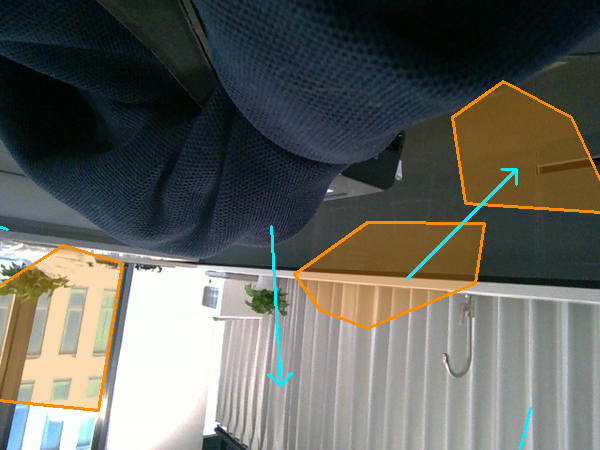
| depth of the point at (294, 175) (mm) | 83 |
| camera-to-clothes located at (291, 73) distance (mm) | 58 |
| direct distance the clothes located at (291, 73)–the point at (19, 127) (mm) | 72 |
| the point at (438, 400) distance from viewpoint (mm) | 2093 |
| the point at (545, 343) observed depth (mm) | 1702 |
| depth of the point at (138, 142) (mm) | 83 |
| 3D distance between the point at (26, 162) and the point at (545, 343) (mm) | 2092 |
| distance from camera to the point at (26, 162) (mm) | 88 |
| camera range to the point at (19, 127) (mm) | 88 |
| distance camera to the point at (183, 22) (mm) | 60 |
